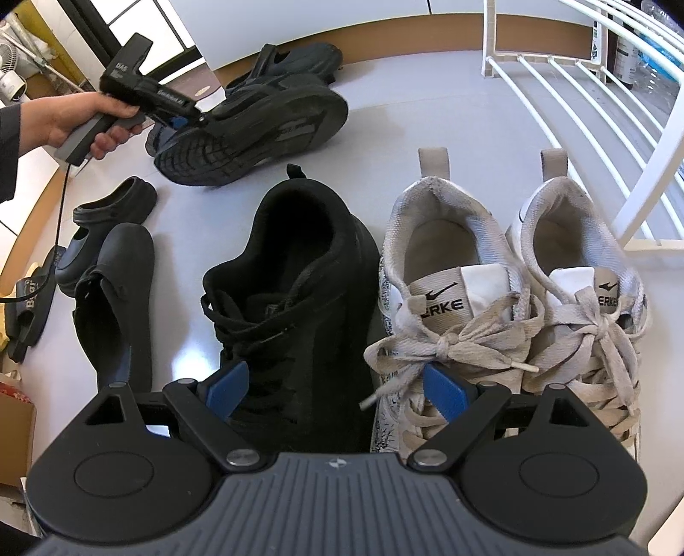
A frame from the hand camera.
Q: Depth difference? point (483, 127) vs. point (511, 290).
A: Something like 20.4 centimeters.
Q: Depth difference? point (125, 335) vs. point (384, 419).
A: Something like 11.2 centimeters.
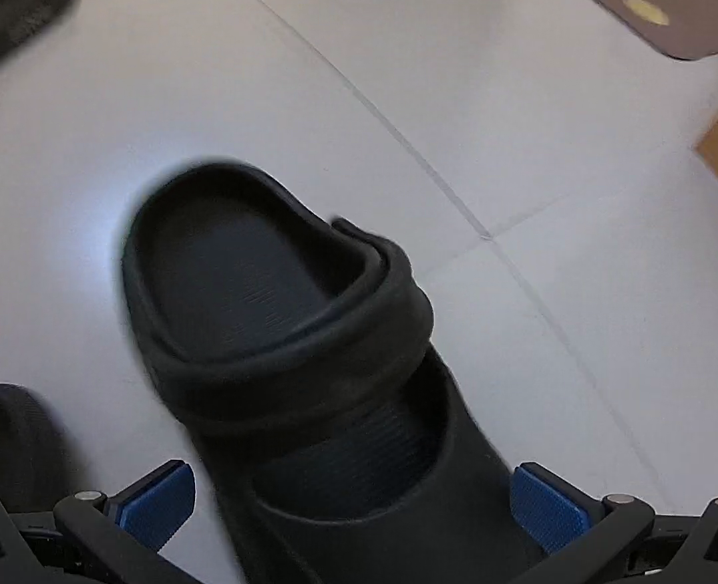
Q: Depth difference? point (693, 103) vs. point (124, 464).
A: Something like 14.9 centimeters.
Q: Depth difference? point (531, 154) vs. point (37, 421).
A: Something like 10.6 centimeters.
